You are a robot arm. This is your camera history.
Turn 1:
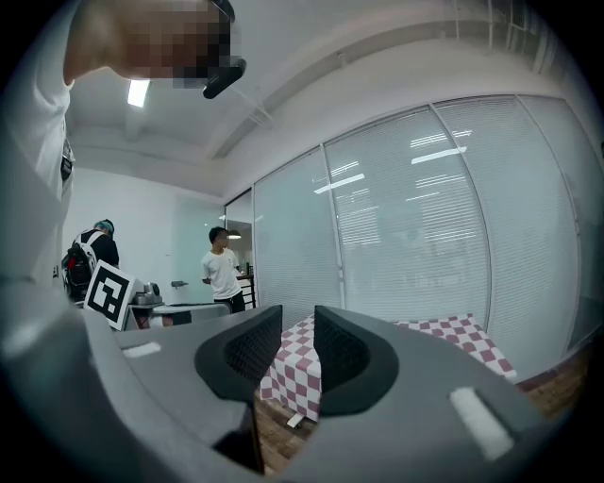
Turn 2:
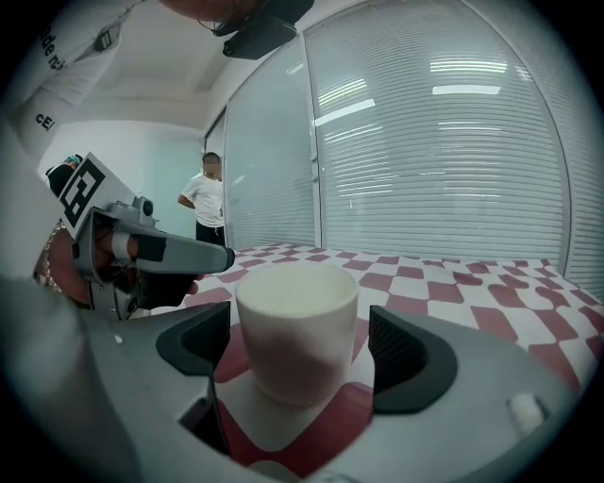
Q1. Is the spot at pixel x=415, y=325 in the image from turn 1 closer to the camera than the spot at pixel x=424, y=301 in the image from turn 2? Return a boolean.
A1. False

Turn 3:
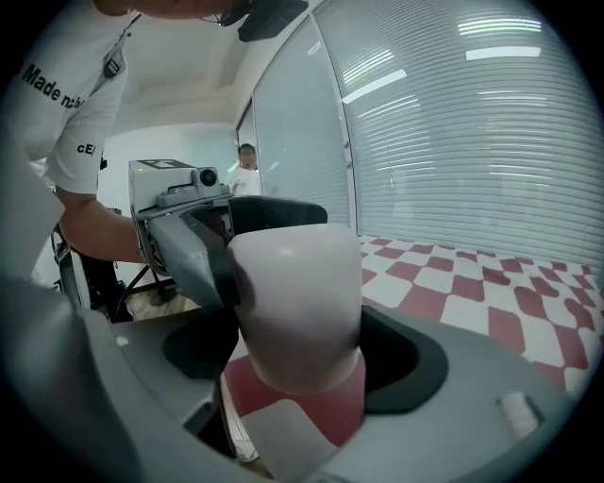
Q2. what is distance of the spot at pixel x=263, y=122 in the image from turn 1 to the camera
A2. 1.82 m

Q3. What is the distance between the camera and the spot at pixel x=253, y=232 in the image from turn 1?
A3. 1.77 m

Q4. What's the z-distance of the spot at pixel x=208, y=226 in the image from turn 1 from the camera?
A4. 2.11 m

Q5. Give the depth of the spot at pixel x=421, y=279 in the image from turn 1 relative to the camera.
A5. 0.76 m

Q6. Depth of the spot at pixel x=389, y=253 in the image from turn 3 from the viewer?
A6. 0.37 m

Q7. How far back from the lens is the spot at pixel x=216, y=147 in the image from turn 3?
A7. 1.81 m

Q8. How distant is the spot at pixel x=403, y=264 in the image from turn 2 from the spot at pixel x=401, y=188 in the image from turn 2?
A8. 0.27 m

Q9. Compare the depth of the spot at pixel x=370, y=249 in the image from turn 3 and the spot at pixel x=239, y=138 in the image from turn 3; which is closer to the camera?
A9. The spot at pixel x=370, y=249 in the image from turn 3

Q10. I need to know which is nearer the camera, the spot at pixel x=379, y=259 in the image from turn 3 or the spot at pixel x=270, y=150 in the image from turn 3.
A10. The spot at pixel x=379, y=259 in the image from turn 3

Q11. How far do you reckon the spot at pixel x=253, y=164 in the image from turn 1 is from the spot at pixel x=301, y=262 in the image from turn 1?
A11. 1.60 m

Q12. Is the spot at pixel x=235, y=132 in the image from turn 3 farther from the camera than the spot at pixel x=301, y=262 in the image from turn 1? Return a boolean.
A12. True

